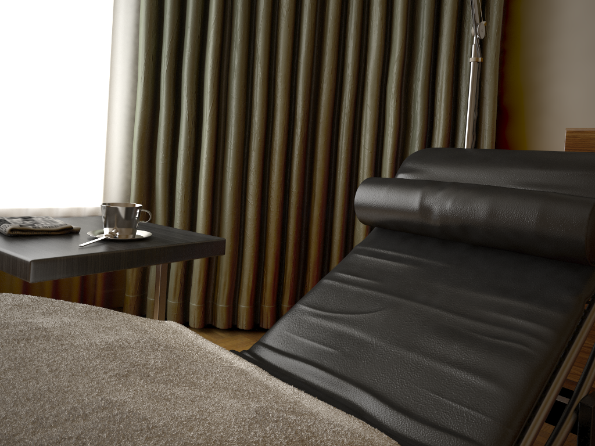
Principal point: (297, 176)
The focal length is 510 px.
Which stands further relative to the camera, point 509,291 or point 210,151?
point 210,151

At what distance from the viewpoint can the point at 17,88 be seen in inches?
75.8

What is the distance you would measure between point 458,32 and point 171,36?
1198mm

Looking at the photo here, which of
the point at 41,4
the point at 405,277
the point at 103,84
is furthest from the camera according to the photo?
the point at 103,84

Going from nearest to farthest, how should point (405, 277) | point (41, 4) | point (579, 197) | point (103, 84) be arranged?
1. point (579, 197)
2. point (405, 277)
3. point (41, 4)
4. point (103, 84)

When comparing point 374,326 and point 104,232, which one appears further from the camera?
point 104,232

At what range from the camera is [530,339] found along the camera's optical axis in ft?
2.93

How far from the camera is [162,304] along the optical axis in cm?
152

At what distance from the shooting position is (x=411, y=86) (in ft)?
7.05

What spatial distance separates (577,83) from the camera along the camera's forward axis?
2068 millimetres

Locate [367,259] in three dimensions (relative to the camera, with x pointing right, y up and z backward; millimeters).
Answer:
(173, -204, -1266)

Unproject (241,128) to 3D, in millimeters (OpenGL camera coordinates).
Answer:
(-231, 198, -2111)

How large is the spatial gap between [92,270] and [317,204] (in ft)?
4.09

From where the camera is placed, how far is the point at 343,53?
222cm

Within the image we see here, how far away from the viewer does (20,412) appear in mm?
426

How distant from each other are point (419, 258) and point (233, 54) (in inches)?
49.9

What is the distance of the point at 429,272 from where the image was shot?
1.15 m

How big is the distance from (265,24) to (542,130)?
1.24m

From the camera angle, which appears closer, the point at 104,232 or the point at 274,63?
the point at 104,232

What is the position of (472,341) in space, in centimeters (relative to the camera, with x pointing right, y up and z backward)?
(32, -30, -93)

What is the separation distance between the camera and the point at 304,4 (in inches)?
83.7

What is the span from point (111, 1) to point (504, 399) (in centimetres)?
204

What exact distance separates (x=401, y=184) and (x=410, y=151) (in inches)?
36.1
